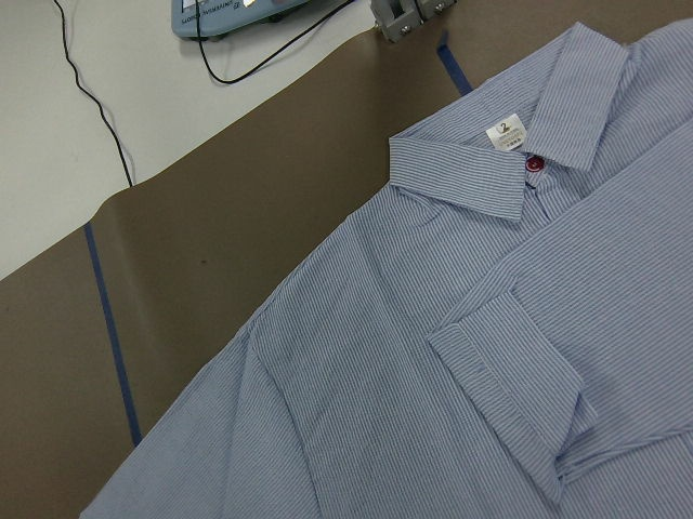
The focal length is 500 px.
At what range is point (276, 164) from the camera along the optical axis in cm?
46.3

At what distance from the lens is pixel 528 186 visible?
0.371 meters

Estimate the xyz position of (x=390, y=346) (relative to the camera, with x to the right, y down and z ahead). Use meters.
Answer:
(0.032, 0.068, 0.382)

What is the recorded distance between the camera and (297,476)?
1.275ft

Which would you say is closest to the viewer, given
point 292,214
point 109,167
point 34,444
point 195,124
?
point 292,214

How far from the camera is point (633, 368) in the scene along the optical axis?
317 millimetres

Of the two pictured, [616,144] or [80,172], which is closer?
[616,144]

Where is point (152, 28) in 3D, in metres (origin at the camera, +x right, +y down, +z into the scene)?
(-0.286, -0.335, 0.730)

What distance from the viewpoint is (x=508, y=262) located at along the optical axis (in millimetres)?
361

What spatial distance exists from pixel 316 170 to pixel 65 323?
0.312 meters

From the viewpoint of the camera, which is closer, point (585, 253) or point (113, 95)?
point (585, 253)

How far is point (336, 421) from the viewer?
0.386 m

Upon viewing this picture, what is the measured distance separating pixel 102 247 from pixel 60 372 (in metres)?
0.134

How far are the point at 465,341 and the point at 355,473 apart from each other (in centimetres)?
12.7

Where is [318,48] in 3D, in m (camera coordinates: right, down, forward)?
(-0.035, -0.255, 0.607)

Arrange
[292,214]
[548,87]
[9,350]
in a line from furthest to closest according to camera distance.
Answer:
1. [9,350]
2. [292,214]
3. [548,87]

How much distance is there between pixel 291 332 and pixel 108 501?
0.768 ft

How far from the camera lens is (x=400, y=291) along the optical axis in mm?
391

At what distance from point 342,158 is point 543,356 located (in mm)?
229

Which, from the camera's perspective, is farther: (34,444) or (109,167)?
(109,167)

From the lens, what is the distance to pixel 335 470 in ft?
1.238

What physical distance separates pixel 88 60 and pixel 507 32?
655 mm

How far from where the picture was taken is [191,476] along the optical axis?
42.6 cm
